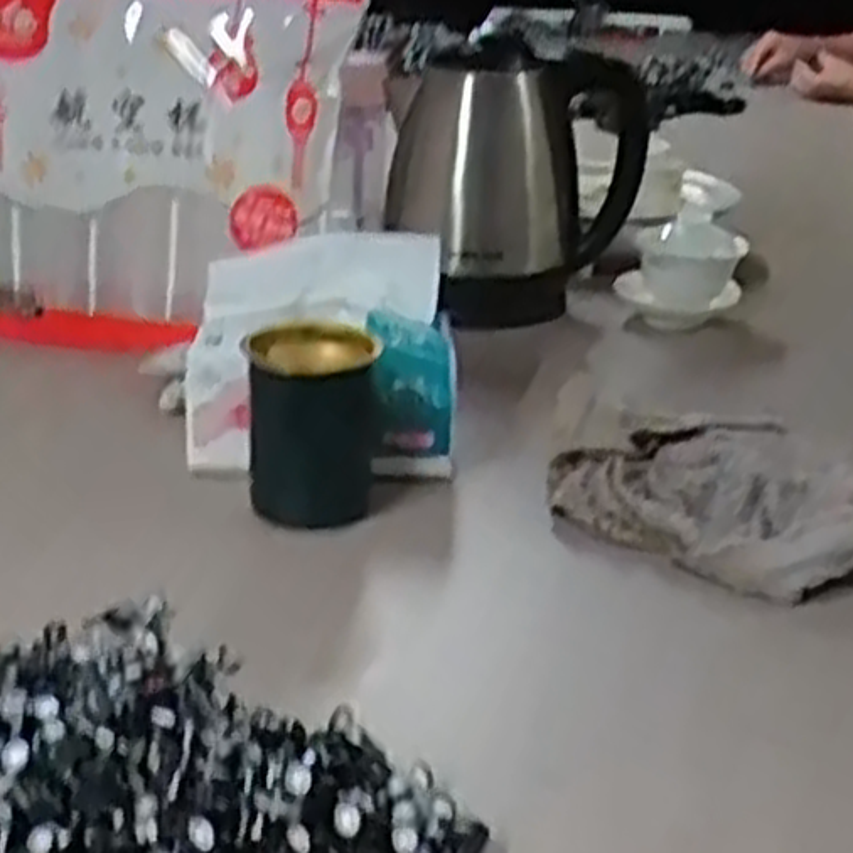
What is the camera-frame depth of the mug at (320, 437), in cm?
72.7
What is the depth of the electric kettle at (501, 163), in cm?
107.0
